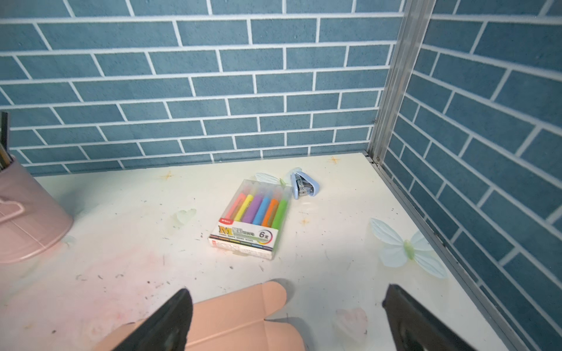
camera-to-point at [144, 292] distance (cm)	25.7
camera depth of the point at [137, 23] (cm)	33.9
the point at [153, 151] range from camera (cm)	48.0
